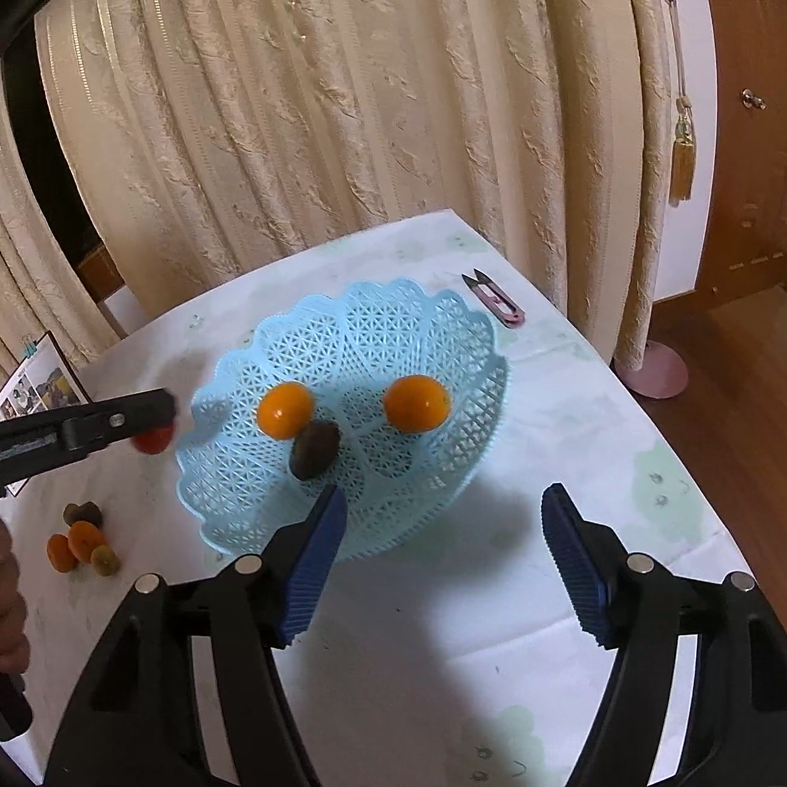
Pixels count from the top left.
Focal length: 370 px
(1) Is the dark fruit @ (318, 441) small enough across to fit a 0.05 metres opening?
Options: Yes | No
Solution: Yes
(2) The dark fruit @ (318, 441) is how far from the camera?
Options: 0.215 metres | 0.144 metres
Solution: 0.215 metres
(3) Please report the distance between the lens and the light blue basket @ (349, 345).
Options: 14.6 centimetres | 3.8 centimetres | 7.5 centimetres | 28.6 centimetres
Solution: 28.6 centimetres
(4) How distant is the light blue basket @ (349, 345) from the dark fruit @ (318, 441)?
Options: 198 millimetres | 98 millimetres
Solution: 98 millimetres
